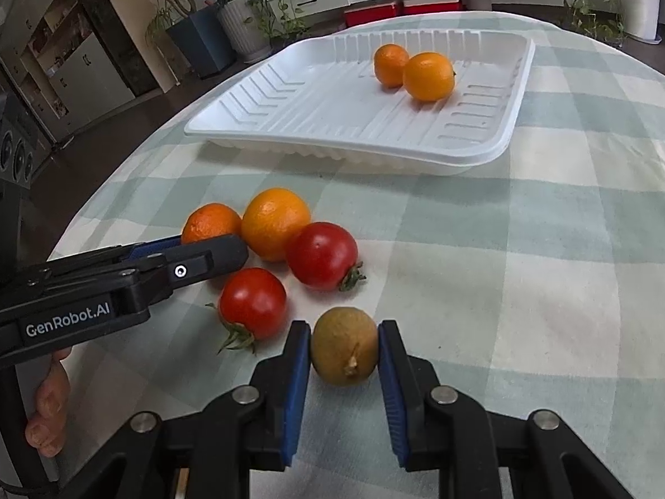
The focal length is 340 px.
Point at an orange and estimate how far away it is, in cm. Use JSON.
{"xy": [277, 213], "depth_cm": 16.5}
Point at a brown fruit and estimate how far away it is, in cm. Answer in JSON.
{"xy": [345, 334], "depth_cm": 10.8}
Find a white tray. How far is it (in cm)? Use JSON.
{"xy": [317, 99], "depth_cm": 29.7}
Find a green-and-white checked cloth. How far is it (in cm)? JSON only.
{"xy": [603, 276], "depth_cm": 11.8}
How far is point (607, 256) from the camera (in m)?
0.122
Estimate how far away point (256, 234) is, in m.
0.166
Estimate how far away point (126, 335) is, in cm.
18.6
